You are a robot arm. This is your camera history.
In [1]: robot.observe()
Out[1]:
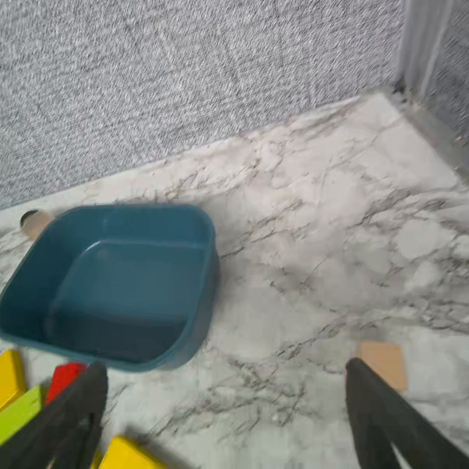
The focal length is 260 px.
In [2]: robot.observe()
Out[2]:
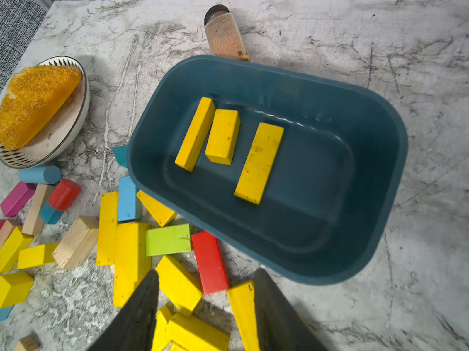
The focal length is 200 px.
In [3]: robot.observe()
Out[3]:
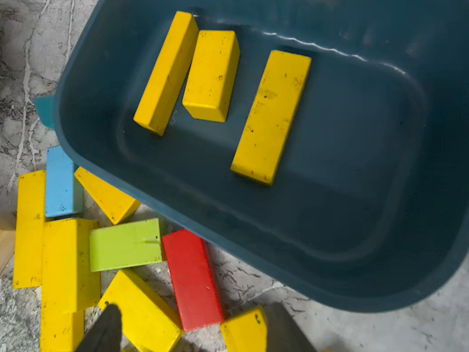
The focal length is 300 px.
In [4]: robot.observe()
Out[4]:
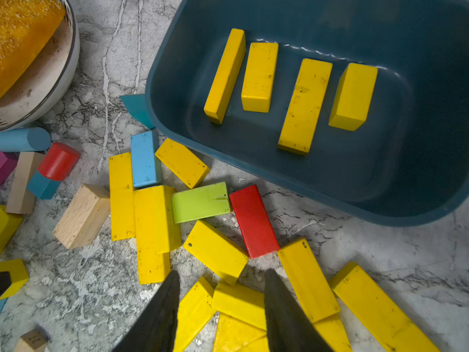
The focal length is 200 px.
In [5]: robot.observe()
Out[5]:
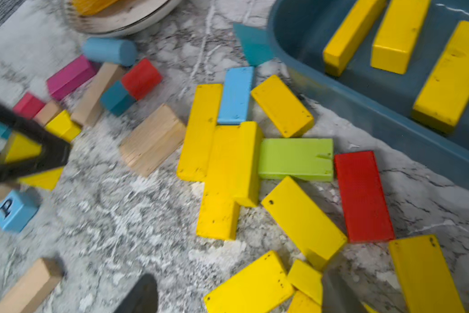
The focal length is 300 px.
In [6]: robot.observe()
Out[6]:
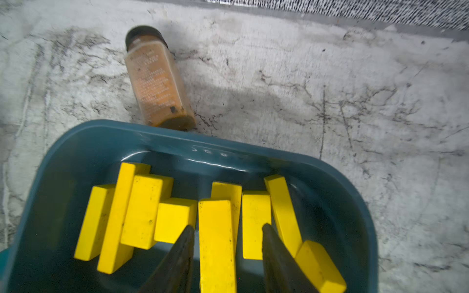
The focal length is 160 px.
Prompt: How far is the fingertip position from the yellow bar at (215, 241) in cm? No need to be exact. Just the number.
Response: 4

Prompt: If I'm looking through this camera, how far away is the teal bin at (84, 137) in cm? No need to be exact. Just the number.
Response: 13

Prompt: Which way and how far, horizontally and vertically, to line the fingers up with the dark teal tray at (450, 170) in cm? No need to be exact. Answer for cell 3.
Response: 13 to the right and 1 up

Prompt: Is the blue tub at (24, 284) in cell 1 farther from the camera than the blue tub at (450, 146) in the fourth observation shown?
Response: yes

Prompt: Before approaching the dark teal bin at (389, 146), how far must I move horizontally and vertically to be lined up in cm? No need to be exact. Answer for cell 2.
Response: 15 to the right and 3 up

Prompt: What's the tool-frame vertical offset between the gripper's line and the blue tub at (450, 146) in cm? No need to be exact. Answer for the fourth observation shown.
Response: 4 up

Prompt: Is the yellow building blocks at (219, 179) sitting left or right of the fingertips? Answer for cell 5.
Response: left

